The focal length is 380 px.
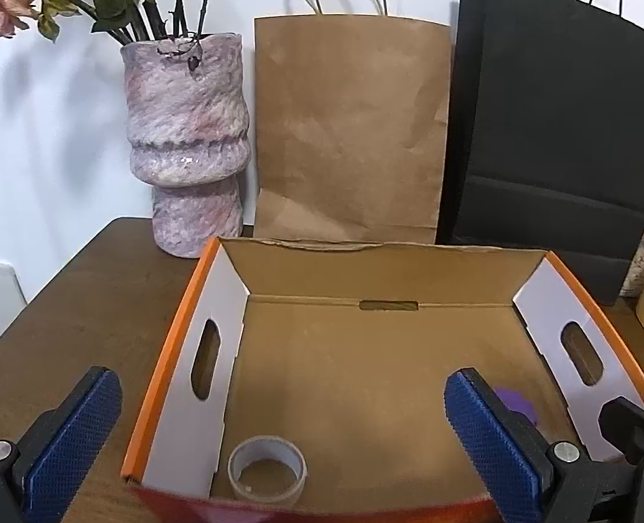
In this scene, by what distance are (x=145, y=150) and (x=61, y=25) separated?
0.284m

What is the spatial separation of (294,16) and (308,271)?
0.834ft

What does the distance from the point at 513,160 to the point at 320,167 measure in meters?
0.195

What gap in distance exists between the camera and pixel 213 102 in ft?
1.050

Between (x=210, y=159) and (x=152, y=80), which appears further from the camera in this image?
(x=210, y=159)

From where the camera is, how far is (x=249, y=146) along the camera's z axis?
0.388m

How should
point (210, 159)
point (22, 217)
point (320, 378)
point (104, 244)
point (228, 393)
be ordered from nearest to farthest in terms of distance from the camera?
1. point (228, 393)
2. point (320, 378)
3. point (210, 159)
4. point (104, 244)
5. point (22, 217)

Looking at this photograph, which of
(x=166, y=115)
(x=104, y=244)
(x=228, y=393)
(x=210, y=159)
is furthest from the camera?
(x=104, y=244)

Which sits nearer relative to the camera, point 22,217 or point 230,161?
point 230,161

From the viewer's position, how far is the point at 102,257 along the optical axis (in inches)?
15.67

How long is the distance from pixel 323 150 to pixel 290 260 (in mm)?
125

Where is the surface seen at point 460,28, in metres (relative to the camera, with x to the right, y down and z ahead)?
(0.147, -0.232, 0.319)

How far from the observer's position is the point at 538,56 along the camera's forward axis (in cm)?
26.9

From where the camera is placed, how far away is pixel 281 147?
0.393m

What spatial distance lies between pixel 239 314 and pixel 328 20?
0.954 feet

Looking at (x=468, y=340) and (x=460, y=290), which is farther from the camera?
(x=460, y=290)

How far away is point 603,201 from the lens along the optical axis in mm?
324

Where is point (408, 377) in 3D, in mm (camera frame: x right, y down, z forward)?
(69, 91, 289)

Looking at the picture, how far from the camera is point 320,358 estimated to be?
0.301m

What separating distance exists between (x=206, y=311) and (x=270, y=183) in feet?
0.658

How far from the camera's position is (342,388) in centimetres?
27.6

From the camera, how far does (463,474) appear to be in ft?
0.710

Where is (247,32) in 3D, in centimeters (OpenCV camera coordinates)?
(-7.8, -25.6, 36.9)
